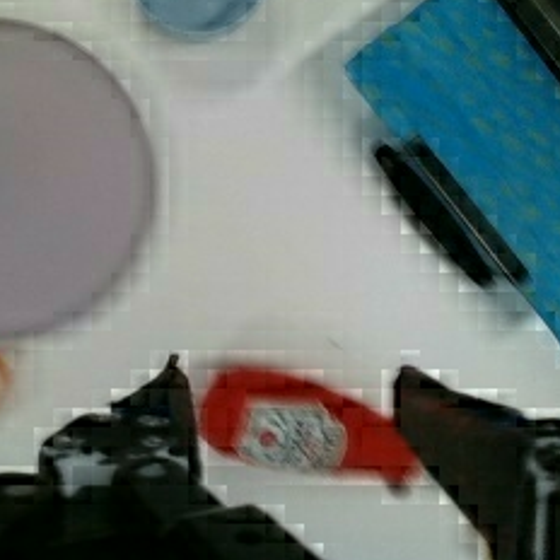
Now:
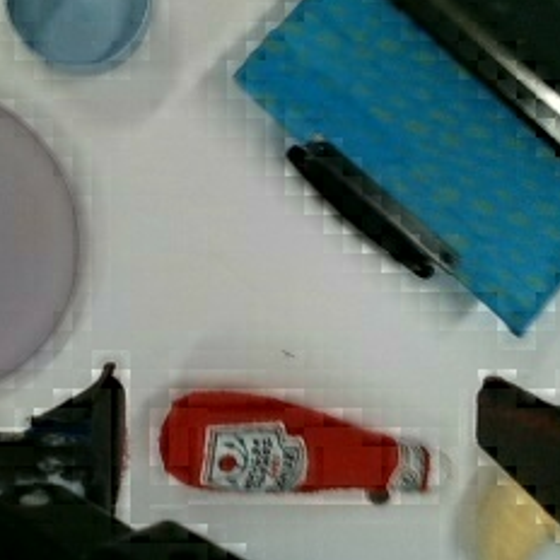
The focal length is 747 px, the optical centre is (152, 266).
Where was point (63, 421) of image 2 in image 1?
on the gripper
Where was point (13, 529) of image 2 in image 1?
on the gripper
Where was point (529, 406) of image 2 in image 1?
on the gripper
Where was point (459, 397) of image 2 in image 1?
hidden
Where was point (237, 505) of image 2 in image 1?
hidden
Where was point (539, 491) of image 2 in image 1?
on the gripper
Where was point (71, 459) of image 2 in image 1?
on the gripper
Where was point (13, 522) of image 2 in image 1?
on the gripper
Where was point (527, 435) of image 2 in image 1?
on the gripper
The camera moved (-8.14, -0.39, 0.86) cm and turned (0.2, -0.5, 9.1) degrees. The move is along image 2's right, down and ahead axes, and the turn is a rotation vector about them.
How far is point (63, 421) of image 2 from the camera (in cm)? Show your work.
Match in image 1: it moves with the camera, so can't triangulate
Depth by eye ≈ 13.2 cm
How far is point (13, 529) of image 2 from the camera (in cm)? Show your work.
Match in image 1: it moves with the camera, so can't triangulate
Depth by eye ≈ 9.8 cm
